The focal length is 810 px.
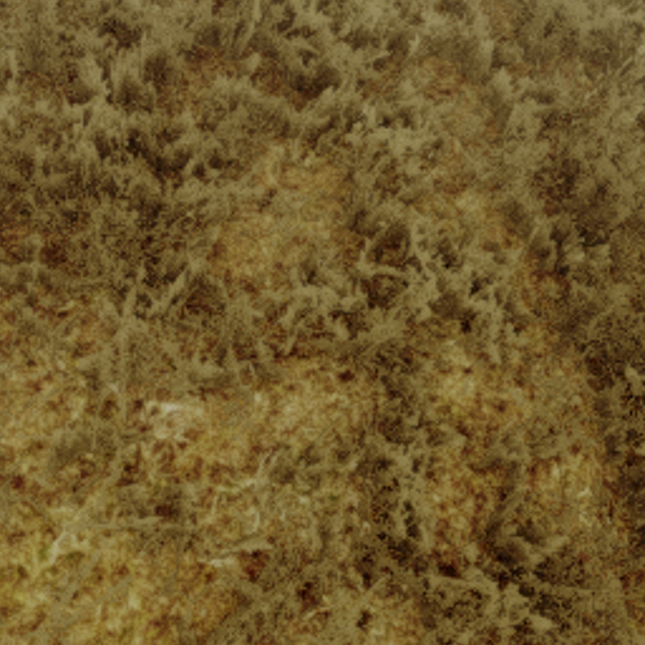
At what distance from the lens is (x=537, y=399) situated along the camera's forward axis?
157 inches

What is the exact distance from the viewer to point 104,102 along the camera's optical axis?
12.5 ft

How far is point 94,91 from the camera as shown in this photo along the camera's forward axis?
3.97 m

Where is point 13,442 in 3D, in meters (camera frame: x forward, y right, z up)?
(3.63, -1.23, -0.43)

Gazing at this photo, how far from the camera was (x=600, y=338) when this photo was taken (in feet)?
13.8

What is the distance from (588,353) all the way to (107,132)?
106 inches

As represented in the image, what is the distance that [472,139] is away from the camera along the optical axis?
4.70 metres

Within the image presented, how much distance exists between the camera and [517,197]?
4435 mm

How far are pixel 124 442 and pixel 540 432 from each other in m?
1.92

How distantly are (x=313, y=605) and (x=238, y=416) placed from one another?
2.68ft

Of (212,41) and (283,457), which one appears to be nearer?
(283,457)

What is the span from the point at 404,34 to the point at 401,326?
2.01 m

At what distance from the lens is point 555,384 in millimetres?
4265

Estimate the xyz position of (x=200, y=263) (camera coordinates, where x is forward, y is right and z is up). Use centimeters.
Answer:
(369, -53, 29)

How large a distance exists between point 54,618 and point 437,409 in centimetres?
183

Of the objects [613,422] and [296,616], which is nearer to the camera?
[296,616]

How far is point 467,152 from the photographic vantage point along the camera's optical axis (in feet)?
15.2

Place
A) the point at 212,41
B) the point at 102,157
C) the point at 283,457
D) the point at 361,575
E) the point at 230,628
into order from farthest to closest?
the point at 212,41
the point at 102,157
the point at 361,575
the point at 283,457
the point at 230,628

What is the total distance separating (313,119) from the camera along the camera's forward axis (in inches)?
167

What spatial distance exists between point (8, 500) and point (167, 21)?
2238mm

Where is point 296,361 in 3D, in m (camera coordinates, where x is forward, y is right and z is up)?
(4.03, -0.11, -0.15)

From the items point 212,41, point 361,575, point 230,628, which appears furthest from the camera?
point 212,41
